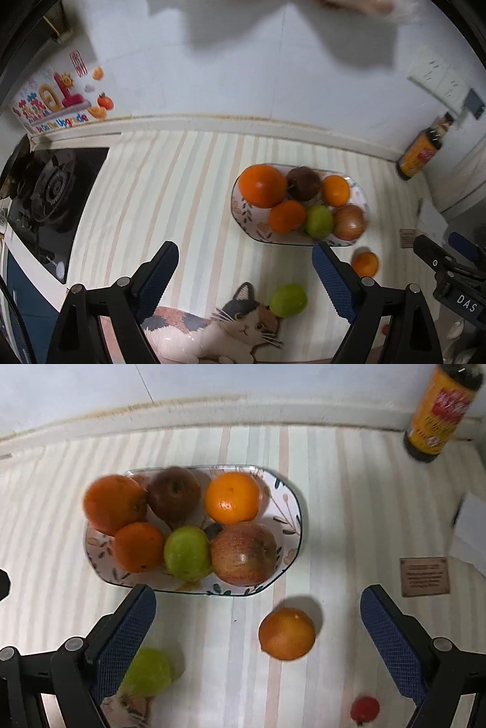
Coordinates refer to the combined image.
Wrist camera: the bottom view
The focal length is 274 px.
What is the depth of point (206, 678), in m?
0.251
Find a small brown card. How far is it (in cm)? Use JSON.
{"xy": [424, 576], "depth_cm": 28.0}
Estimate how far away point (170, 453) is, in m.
0.381
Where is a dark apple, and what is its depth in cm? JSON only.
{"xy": [173, 493], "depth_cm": 28.2}
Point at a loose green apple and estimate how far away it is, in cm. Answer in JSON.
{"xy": [147, 671], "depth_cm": 21.7}
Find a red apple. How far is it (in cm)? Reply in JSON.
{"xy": [244, 553], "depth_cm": 24.3}
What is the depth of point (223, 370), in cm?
31.8
